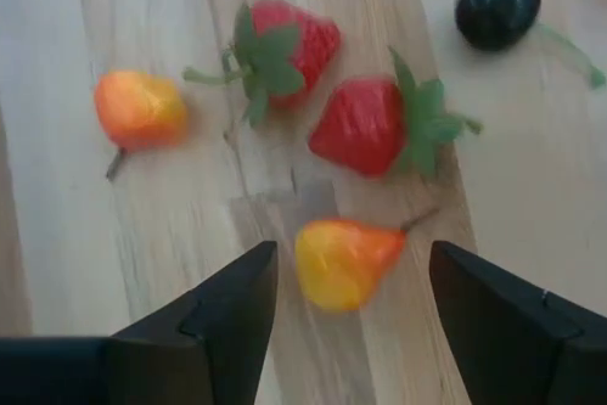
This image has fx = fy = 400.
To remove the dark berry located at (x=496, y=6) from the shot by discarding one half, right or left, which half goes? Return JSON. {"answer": "right"}
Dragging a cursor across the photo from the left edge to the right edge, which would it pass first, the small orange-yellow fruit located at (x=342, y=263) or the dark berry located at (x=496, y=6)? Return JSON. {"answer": "the small orange-yellow fruit"}
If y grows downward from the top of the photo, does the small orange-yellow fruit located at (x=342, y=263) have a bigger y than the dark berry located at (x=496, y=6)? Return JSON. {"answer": "yes"}
